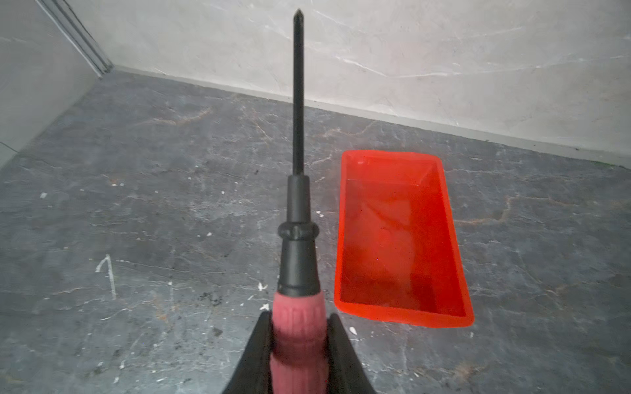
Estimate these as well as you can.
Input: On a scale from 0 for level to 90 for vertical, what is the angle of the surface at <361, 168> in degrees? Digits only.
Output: 88
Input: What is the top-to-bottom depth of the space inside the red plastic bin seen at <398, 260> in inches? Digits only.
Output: 2.3
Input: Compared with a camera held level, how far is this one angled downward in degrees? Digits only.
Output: 61
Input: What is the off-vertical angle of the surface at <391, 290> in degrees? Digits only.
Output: 89
